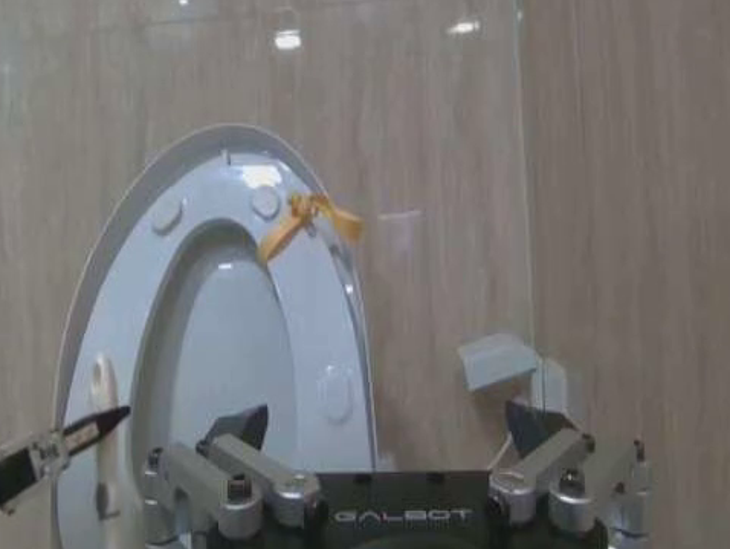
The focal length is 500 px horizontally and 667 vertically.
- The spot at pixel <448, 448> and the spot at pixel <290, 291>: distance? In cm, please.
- Approximately 45.6 cm.
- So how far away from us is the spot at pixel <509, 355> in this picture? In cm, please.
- Approximately 80.2 cm.
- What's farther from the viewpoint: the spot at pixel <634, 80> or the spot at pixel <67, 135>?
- The spot at pixel <67, 135>.
